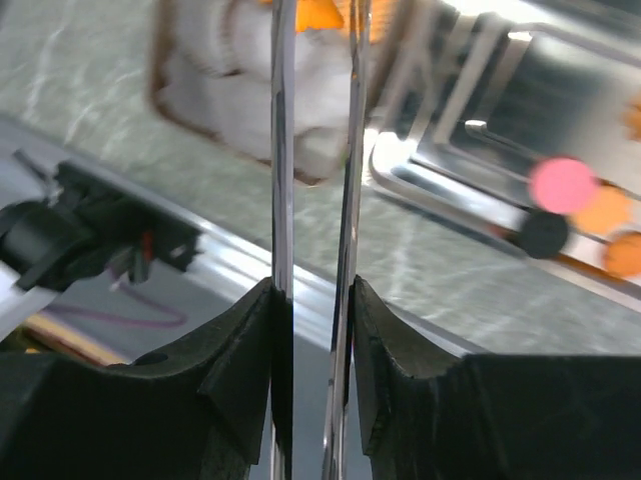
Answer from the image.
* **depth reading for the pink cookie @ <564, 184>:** 0.317 metres
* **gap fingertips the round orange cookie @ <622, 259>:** 0.316 metres
